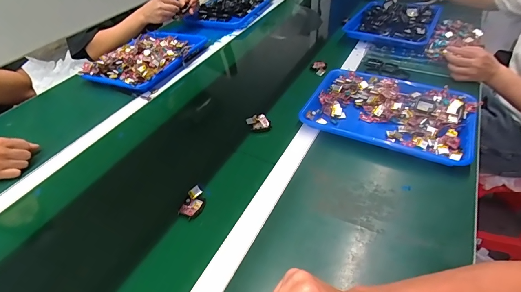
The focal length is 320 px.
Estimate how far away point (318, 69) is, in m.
0.855
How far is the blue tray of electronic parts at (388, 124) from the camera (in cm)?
69.3
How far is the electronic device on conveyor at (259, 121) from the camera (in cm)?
69.8
